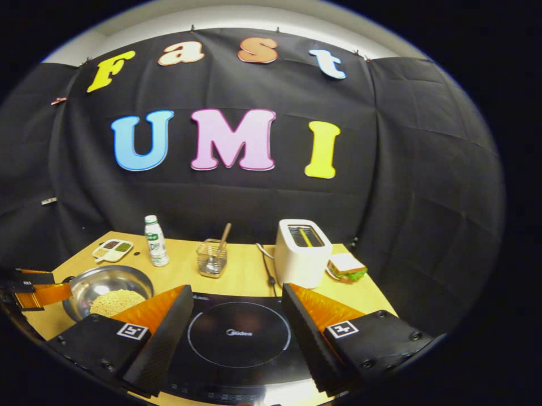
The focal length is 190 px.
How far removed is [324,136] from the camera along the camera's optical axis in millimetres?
811

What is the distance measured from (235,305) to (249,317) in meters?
0.05

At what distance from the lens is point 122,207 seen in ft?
2.29

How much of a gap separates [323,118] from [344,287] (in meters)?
0.83

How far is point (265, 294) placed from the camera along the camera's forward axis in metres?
0.46

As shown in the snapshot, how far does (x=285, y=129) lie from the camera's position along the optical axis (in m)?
0.77

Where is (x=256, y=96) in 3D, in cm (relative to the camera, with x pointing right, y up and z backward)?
(-4.2, 56.3, -70.1)

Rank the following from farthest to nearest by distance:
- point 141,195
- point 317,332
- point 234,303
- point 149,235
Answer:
point 141,195
point 149,235
point 234,303
point 317,332

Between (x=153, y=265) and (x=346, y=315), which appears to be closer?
(x=346, y=315)

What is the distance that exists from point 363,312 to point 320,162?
734 millimetres

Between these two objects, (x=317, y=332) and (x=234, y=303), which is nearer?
(x=317, y=332)

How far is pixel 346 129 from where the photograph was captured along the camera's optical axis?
2.685 feet

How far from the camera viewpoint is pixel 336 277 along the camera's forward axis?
0.51 m

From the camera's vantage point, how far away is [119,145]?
0.60 meters

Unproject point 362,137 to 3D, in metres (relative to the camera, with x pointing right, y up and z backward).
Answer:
(0.519, 0.399, -0.844)

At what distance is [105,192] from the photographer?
0.62m

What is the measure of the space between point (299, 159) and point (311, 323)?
0.81 m

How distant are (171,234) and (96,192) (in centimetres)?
49.9

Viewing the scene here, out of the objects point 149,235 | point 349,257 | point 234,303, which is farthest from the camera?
point 349,257

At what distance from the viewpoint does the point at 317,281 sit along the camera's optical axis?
46.9 cm

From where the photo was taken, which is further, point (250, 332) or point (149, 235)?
point (149, 235)

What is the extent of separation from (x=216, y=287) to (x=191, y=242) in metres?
0.33

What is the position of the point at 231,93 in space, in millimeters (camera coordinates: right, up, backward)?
(-152, 576, -678)
